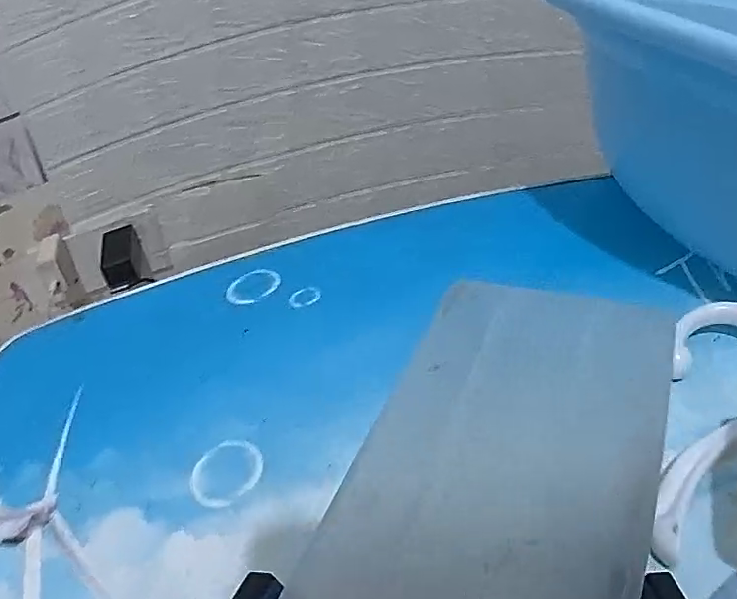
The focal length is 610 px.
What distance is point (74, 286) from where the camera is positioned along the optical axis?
705 millimetres

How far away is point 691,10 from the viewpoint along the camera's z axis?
26.6 cm

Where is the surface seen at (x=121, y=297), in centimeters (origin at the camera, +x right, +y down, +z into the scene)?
(-9.9, -0.4, 23.2)

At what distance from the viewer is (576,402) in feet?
0.37

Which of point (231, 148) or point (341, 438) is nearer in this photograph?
point (341, 438)

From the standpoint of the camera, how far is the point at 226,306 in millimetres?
213

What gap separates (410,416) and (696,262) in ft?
0.48

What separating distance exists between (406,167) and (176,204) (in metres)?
0.28

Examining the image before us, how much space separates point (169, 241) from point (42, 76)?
26.1 cm

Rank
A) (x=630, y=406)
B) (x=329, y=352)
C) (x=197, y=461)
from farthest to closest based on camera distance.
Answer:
(x=329, y=352) → (x=197, y=461) → (x=630, y=406)

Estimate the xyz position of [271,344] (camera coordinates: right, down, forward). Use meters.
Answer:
(-0.031, 0.014, 0.194)

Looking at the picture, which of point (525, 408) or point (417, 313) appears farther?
point (417, 313)

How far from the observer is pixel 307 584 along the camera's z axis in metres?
0.09

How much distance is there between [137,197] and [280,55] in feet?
0.74

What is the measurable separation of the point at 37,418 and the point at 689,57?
0.22m

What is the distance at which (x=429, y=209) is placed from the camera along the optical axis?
0.807 ft

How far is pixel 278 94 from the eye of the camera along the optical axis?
64.1 cm

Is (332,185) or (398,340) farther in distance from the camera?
(332,185)

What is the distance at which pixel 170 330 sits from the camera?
0.21 meters

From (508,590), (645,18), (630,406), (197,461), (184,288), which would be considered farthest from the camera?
(184,288)

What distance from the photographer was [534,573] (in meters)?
0.09

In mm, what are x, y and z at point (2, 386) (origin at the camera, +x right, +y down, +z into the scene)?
(-142, 25, 202)

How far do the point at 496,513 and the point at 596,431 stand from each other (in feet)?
0.09
